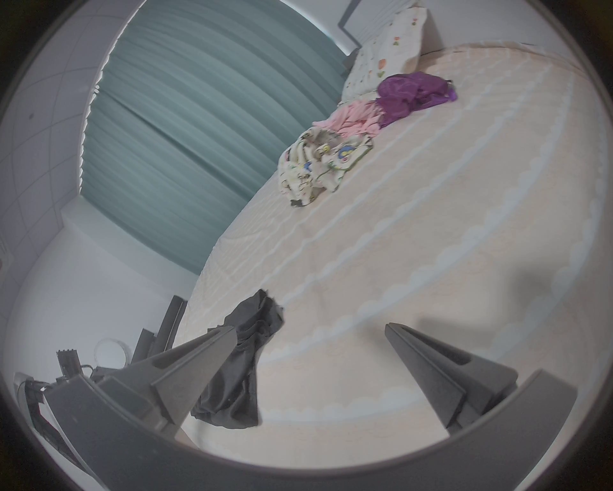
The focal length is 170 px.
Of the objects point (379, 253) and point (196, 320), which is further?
point (196, 320)

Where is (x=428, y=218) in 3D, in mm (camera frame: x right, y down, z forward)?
(121, -27, 141)

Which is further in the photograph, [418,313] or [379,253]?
[379,253]

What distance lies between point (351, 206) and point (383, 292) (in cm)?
14.9

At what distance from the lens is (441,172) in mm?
149

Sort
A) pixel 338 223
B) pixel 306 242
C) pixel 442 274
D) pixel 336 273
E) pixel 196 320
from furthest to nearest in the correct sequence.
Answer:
pixel 196 320 → pixel 306 242 → pixel 338 223 → pixel 336 273 → pixel 442 274

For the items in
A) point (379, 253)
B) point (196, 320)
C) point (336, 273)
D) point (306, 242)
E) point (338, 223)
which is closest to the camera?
point (379, 253)

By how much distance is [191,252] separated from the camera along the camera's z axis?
82.32 inches

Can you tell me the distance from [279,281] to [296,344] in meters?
0.121

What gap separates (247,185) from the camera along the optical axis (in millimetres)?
1578

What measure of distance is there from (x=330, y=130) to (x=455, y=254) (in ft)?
1.285

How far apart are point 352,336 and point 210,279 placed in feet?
2.770

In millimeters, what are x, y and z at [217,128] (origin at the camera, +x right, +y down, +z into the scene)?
(-788, -1040, 1177)

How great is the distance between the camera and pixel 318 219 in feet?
0.980

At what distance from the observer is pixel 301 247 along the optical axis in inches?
11.33

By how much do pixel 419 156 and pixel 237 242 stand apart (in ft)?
2.410

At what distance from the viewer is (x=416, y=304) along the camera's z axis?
0.371ft

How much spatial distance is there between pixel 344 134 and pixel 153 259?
2.888 metres

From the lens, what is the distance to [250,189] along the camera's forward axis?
1.607 metres

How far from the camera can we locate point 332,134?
358 millimetres

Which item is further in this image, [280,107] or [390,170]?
[280,107]

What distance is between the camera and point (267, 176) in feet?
5.041

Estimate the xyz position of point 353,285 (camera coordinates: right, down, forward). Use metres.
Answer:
(0.050, 0.042, 0.171)
